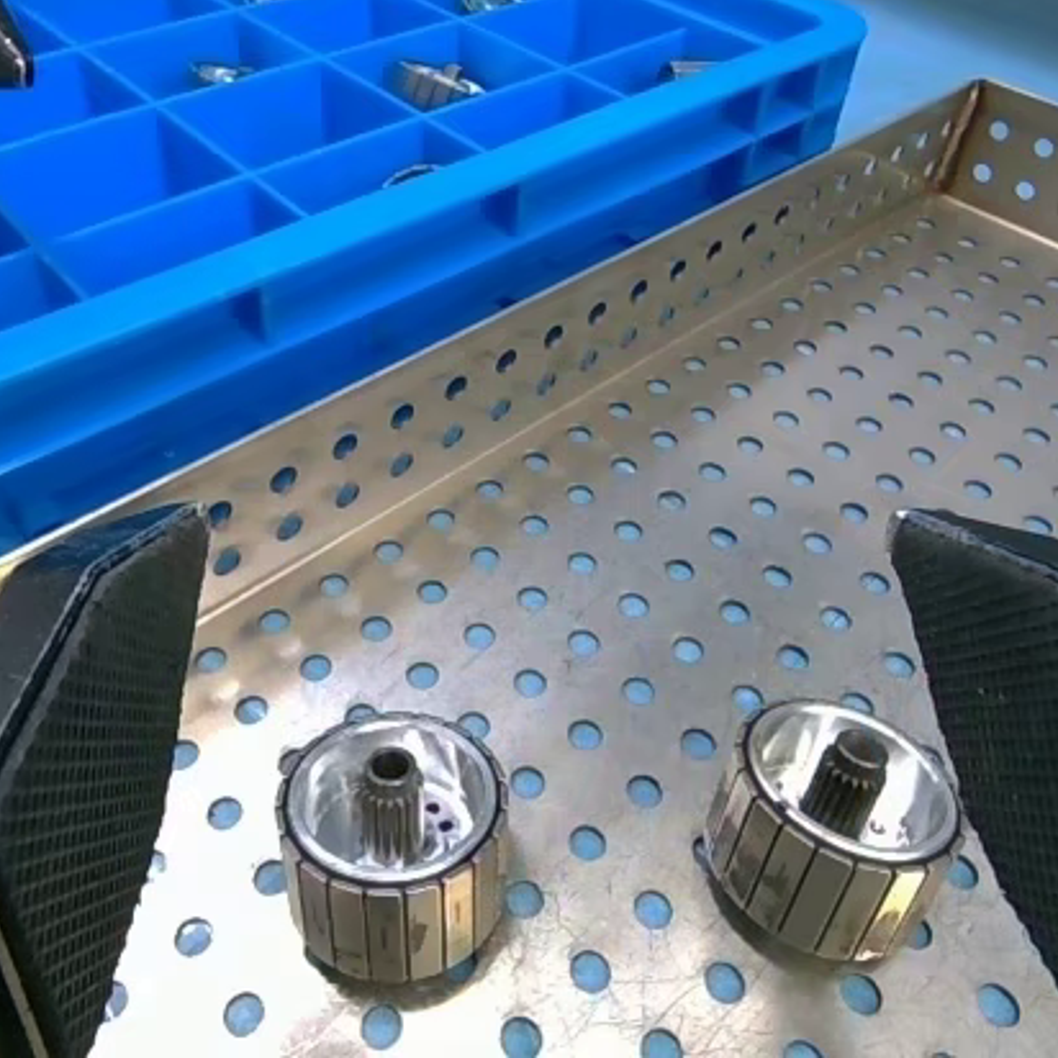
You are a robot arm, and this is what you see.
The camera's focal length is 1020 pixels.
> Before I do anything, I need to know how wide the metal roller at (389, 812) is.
Best guess: 3.5 centimetres.
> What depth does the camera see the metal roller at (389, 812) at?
Somewhere near 15.5 centimetres.
